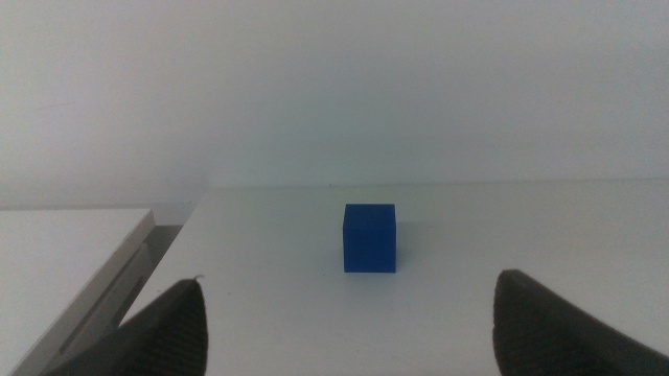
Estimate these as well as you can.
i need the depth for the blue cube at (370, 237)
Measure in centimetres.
about 43.6 cm
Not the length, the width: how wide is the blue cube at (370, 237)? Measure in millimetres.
about 48 mm
